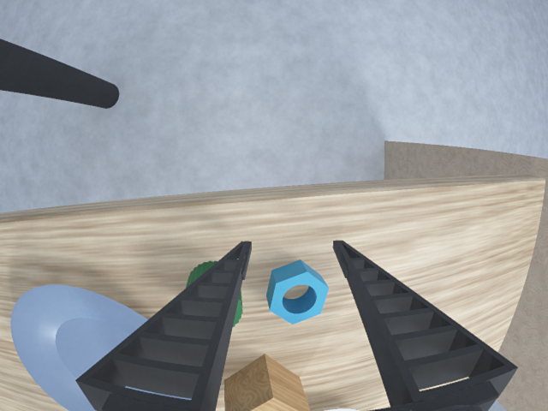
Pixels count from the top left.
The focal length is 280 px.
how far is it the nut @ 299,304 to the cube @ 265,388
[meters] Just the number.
0.061
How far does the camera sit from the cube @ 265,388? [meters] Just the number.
0.153
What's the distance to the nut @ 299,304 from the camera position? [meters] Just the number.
0.167
